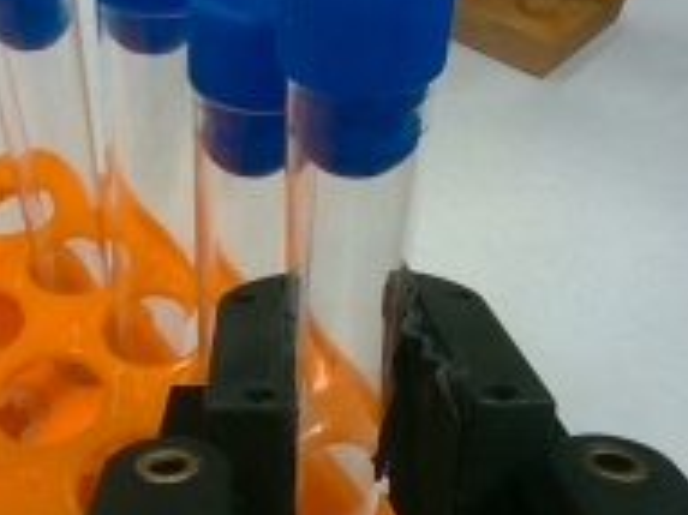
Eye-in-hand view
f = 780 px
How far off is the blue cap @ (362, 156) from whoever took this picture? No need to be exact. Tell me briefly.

Roughly 3 in from the viewpoint.

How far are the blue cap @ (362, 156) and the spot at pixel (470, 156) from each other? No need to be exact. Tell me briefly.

Roughly 8 in.

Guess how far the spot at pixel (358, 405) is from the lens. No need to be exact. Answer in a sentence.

That's 3 in.

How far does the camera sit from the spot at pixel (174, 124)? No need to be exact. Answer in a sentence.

The spot at pixel (174, 124) sits about 4 in away.

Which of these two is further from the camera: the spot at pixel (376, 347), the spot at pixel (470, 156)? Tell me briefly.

Looks like the spot at pixel (470, 156).

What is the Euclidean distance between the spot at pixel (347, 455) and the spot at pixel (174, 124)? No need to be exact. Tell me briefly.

About 2 in, straight-line.

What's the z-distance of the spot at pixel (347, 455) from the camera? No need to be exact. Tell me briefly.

Depth: 3 in.

